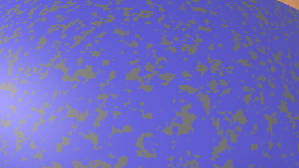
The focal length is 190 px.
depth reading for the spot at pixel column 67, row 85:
181 mm
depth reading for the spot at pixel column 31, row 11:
232 mm
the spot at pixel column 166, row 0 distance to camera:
238 mm
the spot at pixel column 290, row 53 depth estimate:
210 mm
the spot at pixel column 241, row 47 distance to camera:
207 mm
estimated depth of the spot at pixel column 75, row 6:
233 mm
